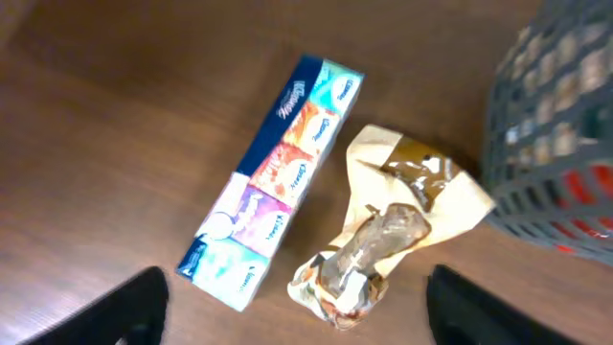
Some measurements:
[request] Knock the multicolour tissue pack into the beige snack packet at (418, 201): which way does the beige snack packet at (418, 201) go on camera, right or left?
[reply] Right
[request] For someone facing the camera, would it be right to tell them the beige snack packet at (418, 201) is on their right compared to the multicolour tissue pack?
[reply] No
